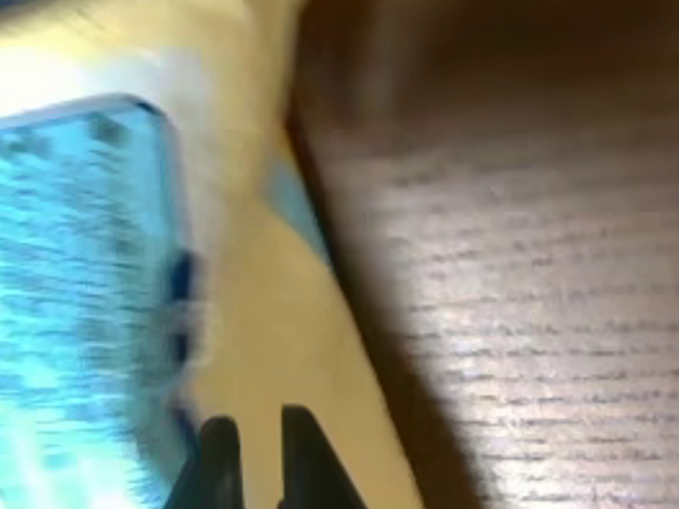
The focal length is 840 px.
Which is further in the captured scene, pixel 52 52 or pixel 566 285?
pixel 566 285

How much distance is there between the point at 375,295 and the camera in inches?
5.42

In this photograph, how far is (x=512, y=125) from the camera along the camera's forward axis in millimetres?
123

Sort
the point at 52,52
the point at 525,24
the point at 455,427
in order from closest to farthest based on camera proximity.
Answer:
the point at 52,52, the point at 525,24, the point at 455,427

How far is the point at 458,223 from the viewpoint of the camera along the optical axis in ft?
0.43

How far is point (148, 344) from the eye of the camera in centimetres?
9.4

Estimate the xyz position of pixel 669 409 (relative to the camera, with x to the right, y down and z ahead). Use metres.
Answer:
(0.049, 0.023, 0.135)

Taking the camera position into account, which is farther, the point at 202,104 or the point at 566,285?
the point at 566,285

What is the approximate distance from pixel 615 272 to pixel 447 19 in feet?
0.14

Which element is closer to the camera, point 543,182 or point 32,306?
point 32,306

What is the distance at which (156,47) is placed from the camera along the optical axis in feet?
0.28

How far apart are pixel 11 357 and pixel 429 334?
0.221 ft

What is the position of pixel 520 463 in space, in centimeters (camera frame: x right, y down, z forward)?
(2.9, 3.4, 14.4)

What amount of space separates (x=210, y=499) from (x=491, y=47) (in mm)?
75

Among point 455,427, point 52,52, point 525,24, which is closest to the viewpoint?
point 52,52

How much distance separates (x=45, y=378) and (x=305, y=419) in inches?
1.23

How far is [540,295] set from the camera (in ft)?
0.43

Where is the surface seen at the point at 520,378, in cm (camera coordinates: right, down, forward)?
(2.8, 1.9, 13.8)

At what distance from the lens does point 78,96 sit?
86 millimetres

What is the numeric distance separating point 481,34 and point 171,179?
0.172ft

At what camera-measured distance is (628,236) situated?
12.6cm

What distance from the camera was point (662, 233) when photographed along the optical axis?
0.12 metres

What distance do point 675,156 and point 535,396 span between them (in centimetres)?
4.3
